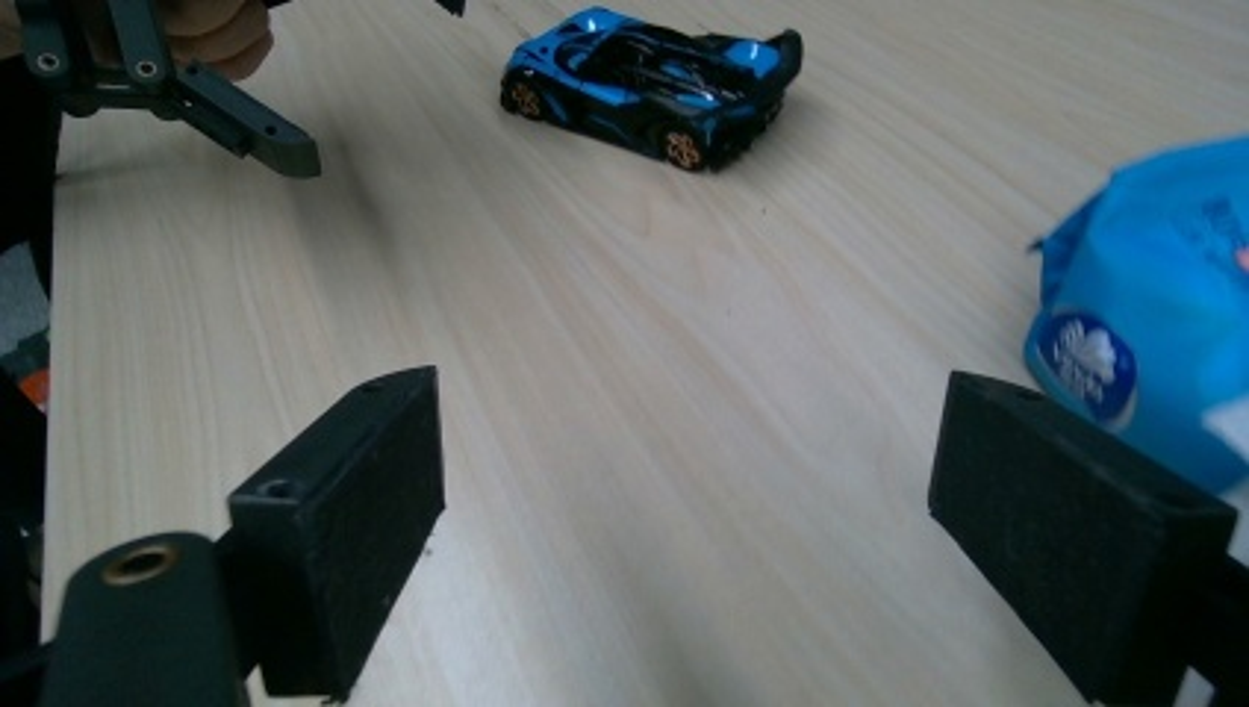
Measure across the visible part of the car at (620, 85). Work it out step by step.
Physical span ~ 13.1 cm
Endpoints: (506, 71), (780, 105)
Span in the image = sqrt((780 - 506)**2 + (105 - 71)**2) = 276 px
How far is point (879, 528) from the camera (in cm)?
18.1
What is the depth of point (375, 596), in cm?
7.5
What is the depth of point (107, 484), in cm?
22.3
